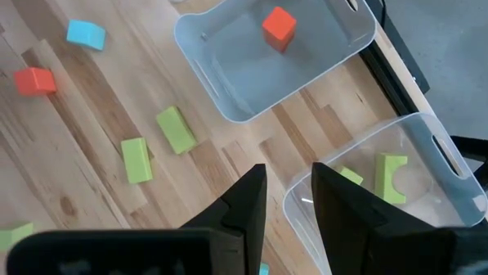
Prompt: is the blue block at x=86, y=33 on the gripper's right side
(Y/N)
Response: N

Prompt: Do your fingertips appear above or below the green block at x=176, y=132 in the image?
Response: below

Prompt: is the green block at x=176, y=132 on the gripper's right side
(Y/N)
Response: N

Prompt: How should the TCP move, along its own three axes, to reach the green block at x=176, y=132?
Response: left 137 mm / down 80 mm / forward 249 mm

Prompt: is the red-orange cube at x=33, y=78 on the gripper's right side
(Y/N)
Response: N

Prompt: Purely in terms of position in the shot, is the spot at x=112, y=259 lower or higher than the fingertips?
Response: lower

